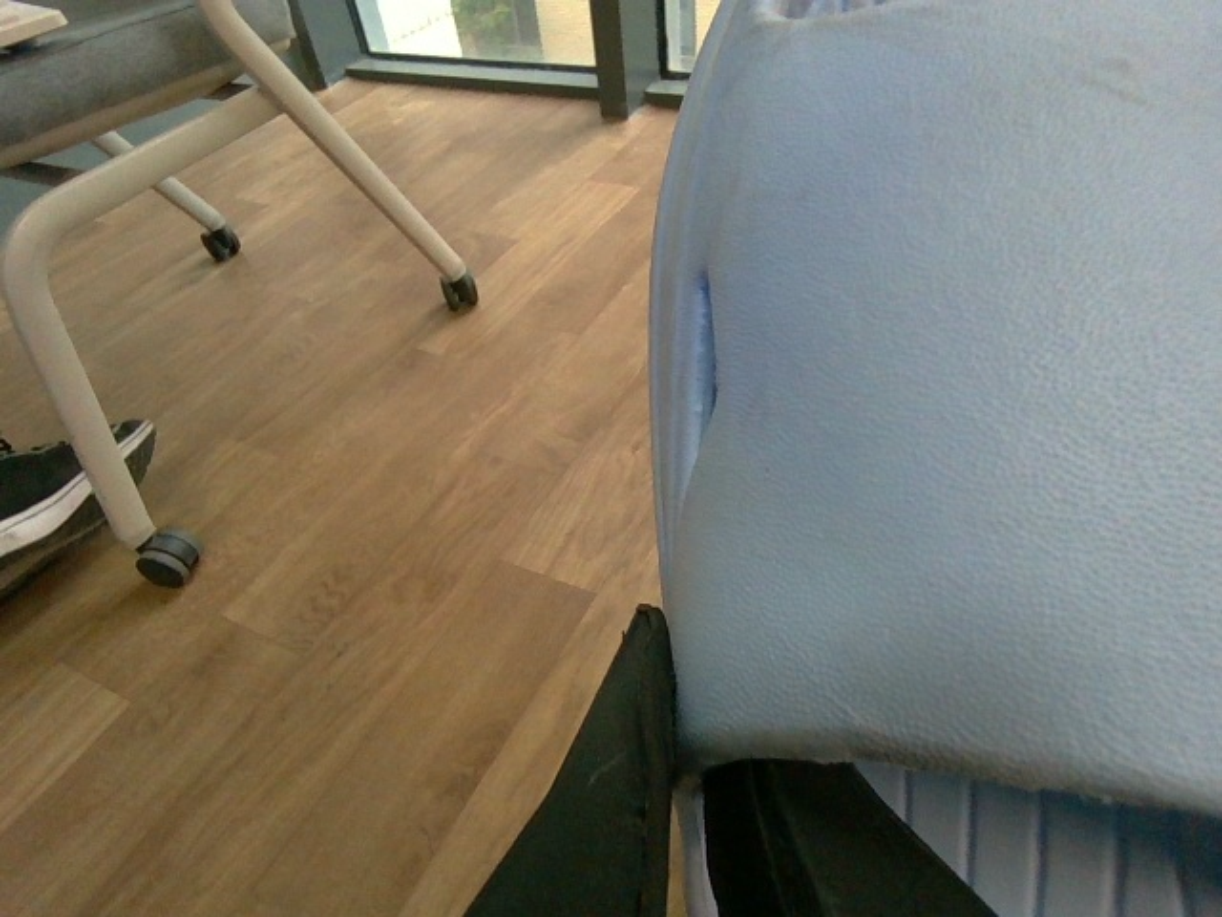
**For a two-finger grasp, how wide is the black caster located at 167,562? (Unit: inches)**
It's about 2.2 in across.

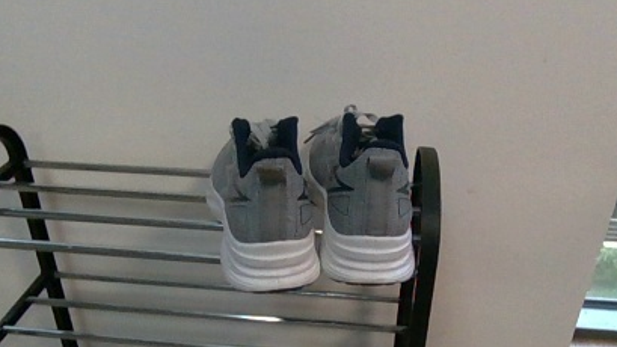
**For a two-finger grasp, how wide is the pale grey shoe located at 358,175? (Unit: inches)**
It's about 3.3 in across.

